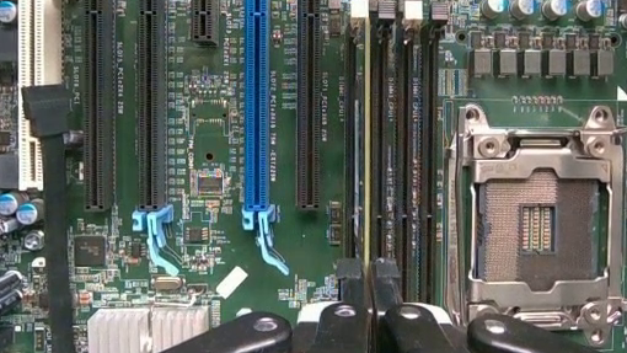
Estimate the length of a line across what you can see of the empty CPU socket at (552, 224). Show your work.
True span ≈ 6.8 cm
Opposite edges: (466, 223), (622, 226)
Span in pixels = sqrt((622 - 466)^2 + (226 - 223)^2) = 156 px
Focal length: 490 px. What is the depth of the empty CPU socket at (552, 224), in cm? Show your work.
Depth = focal length * true span / span in pixels = 490 * 6.8 / 156 = 21.4 cm
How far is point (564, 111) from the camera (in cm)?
20.4
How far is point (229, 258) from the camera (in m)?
0.20
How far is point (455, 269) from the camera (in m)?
0.20
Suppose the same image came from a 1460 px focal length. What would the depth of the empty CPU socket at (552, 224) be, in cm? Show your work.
Depth = focal length * true span / span in pixels = 1460 * 6.8 / 156 = 63.6 cm
